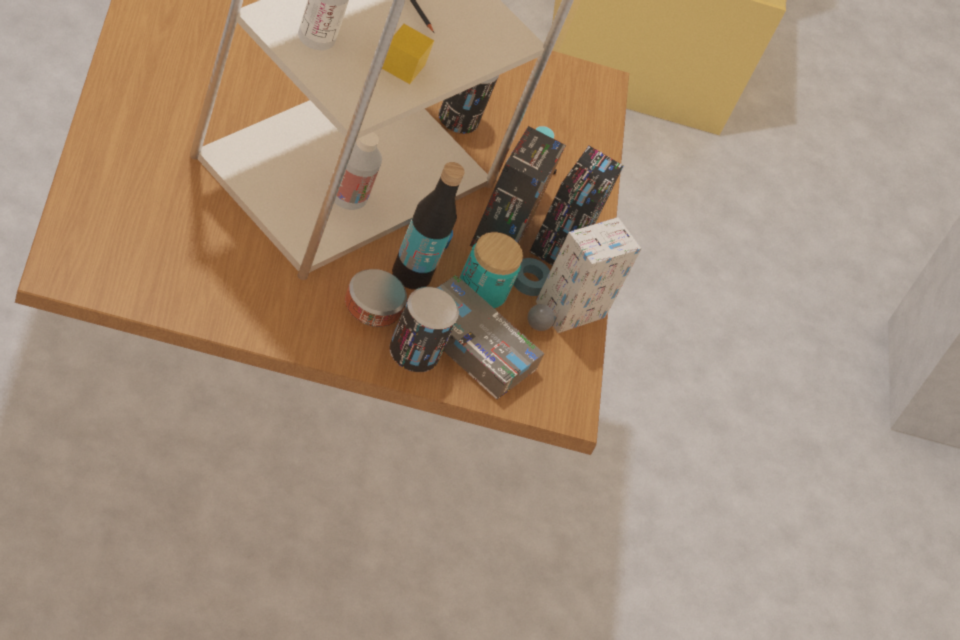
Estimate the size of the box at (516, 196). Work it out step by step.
Actual size ≈ 16.0 cm
Edges: (500, 232), (545, 134)
Size in pixels = √((545 − 500)² + (232 − 134)²) = 108 px
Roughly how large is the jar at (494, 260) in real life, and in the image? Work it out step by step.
Actual size ≈ 9.6 cm
Edges: (479, 295), (506, 235)
Size in pixels = √((506 − 479)² + (295 − 235)²) = 66 px
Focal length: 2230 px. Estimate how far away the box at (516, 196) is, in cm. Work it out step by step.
Distance = focal length × actual size / size in pixels = 2230 × 16.0 / 108 = 330.4 cm
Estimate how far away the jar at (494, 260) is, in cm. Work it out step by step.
Distance = focal length × actual size / size in pixels = 2230 × 9.6 / 66 = 324.4 cm
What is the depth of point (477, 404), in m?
3.163
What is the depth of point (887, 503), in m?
4.404
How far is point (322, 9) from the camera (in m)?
3.022
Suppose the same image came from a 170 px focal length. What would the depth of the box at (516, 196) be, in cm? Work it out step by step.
Distance = focal length × actual size / size in pixels = 170 × 16.0 / 108 = 25.2 cm
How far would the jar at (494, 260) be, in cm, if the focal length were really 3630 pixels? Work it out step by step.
Distance = focal length × actual size / size in pixels = 3630 × 9.6 / 66 = 528.0 cm
